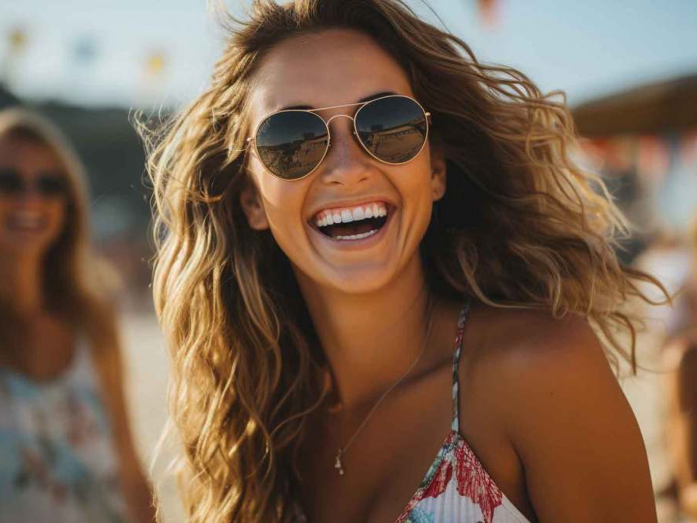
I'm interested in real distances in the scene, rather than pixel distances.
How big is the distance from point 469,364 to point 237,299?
3.05 ft

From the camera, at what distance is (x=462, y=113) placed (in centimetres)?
213

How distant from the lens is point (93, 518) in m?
2.98

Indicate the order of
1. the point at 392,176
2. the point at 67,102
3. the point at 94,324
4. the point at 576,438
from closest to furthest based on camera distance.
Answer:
the point at 576,438 → the point at 392,176 → the point at 94,324 → the point at 67,102

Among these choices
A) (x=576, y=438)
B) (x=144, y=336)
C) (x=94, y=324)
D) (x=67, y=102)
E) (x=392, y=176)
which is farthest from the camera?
(x=67, y=102)

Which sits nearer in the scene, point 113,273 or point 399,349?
point 399,349

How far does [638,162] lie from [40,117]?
12.4m

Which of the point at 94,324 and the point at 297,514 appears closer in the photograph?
the point at 297,514

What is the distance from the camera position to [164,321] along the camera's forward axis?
7.71 feet

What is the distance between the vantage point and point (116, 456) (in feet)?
10.5

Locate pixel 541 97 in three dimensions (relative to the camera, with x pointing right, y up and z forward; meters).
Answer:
(0.63, 0.54, 2.14)

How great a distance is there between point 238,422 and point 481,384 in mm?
913

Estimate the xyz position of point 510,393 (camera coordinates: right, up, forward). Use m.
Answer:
(0.40, -0.32, 1.60)

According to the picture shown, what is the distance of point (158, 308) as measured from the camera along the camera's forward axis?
2462 millimetres

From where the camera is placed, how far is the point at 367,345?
215 cm

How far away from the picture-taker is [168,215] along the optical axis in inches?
95.9

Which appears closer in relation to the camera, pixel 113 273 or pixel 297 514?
pixel 297 514

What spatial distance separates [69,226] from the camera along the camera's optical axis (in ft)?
12.0

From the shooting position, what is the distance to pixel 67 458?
9.81 feet

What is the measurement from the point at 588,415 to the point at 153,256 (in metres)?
1.64

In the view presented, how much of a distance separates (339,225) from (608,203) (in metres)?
1.02

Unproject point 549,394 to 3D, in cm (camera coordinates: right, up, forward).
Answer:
(48, -32, 155)

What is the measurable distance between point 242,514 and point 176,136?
1.33 metres
